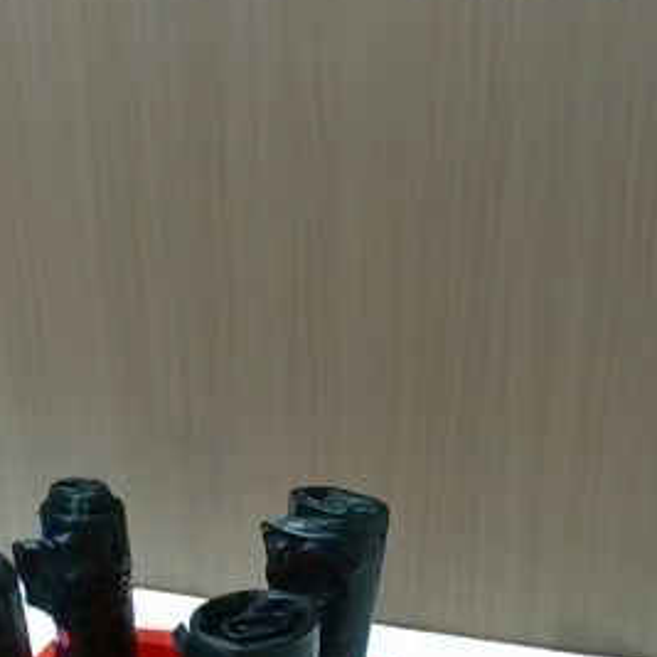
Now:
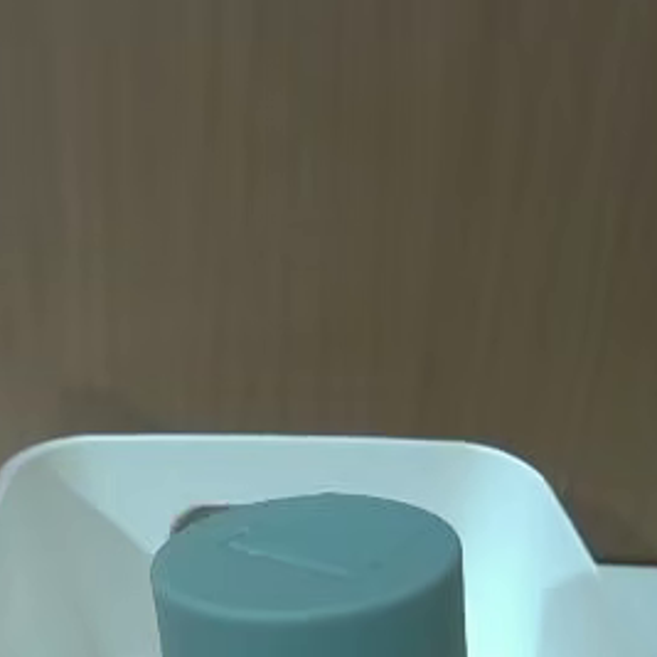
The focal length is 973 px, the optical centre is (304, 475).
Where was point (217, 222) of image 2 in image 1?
out of view
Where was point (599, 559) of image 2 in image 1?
out of view
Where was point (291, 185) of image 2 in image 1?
out of view
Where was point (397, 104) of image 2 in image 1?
out of view
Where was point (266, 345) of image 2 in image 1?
out of view
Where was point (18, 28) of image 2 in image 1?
out of view
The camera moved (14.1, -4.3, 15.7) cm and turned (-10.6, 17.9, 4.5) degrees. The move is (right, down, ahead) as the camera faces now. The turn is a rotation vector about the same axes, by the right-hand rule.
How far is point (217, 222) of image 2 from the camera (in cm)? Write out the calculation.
In image 1: out of view, so can't triangulate
Depth ~ 41.8 cm
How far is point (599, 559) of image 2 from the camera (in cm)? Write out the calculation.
In image 1: out of view, so can't triangulate
Depth ~ 51.2 cm
